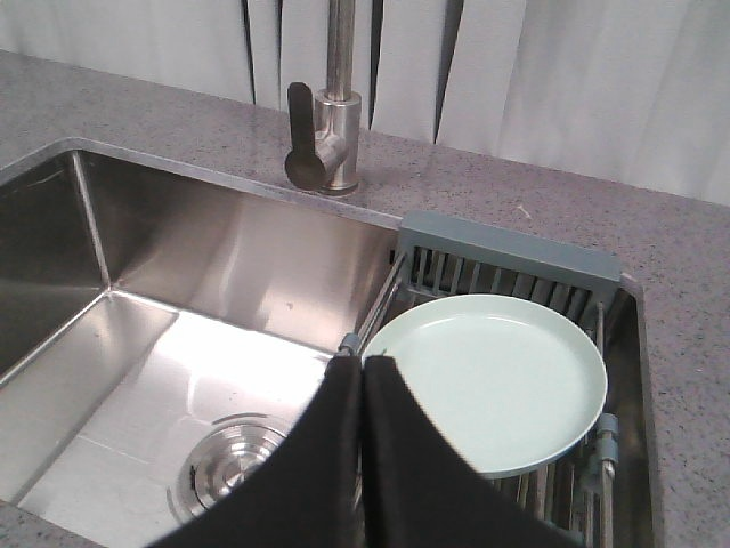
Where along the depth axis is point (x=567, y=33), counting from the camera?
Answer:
About 566 millimetres.
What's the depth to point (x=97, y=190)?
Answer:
About 644 millimetres.
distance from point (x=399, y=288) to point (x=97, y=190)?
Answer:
About 366 millimetres.
